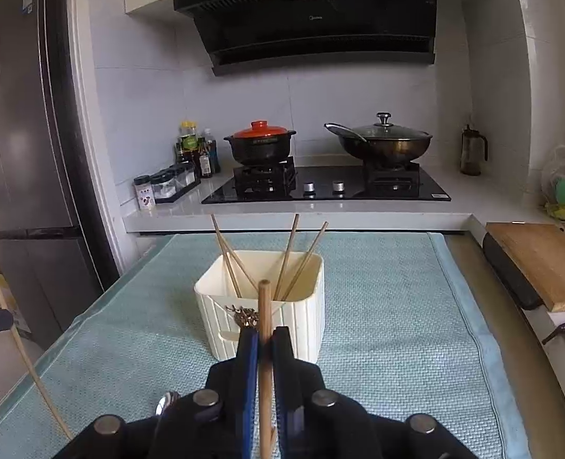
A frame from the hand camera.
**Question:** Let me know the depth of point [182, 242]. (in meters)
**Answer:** 0.854 meters

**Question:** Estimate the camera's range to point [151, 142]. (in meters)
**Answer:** 1.099 meters

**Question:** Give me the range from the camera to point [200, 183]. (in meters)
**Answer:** 1.241 meters

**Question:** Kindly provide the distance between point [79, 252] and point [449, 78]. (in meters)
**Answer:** 1.584 meters

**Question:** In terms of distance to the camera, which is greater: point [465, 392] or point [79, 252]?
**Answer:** Point [79, 252]

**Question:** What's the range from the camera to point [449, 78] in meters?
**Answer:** 1.082 meters

